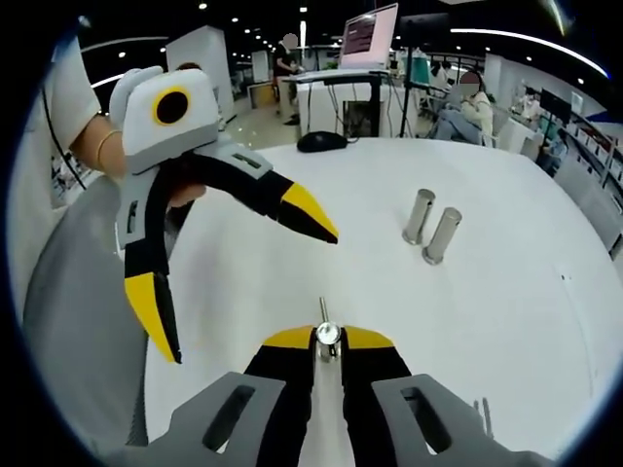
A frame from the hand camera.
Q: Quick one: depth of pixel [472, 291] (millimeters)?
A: 173 mm.
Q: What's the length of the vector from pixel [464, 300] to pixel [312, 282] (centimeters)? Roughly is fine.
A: 16 cm.
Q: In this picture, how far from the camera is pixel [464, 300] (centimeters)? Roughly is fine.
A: 17 cm.
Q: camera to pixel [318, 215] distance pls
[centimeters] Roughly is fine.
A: 14 cm.
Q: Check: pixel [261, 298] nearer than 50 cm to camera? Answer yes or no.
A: Yes.
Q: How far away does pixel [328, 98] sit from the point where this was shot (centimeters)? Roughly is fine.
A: 157 cm.
